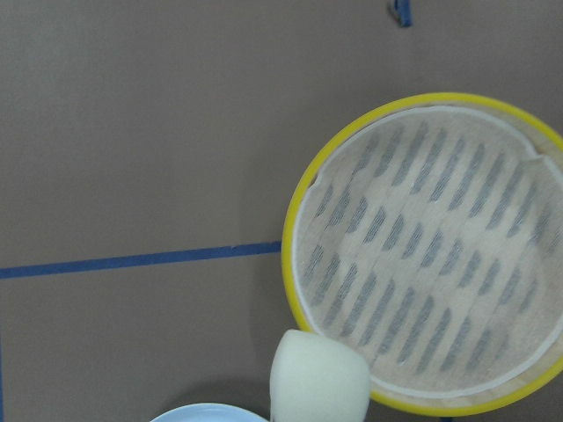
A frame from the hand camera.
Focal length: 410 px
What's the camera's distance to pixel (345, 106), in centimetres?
36
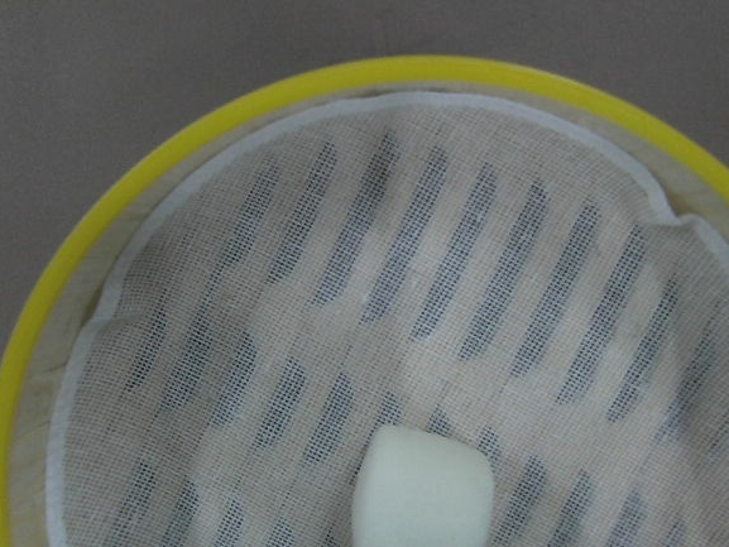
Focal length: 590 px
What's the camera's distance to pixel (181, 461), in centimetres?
18
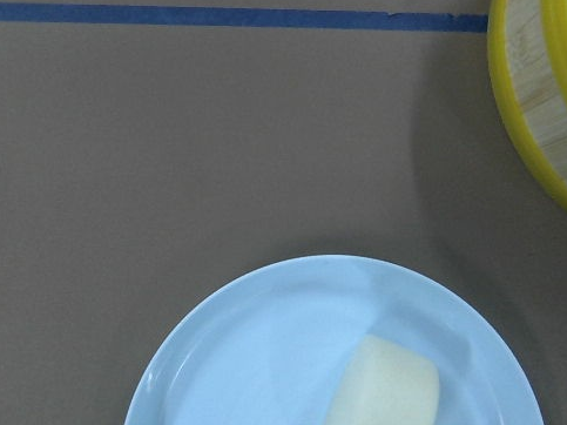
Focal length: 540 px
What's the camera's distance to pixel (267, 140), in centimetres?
27
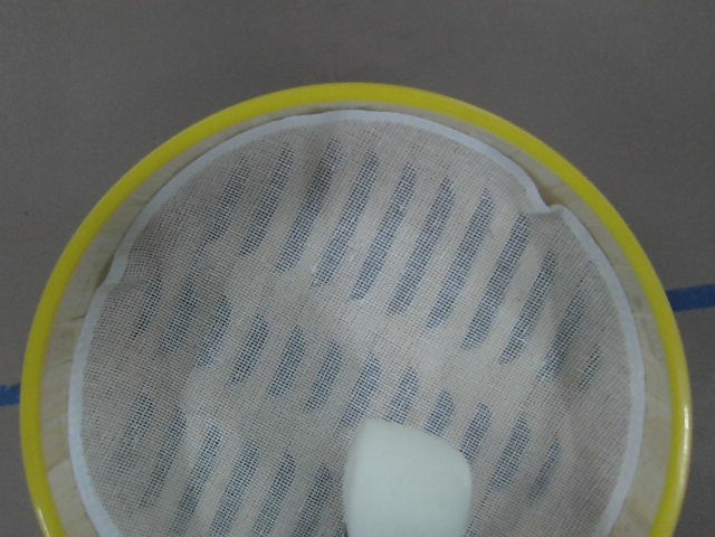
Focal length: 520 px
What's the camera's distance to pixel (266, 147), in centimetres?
19
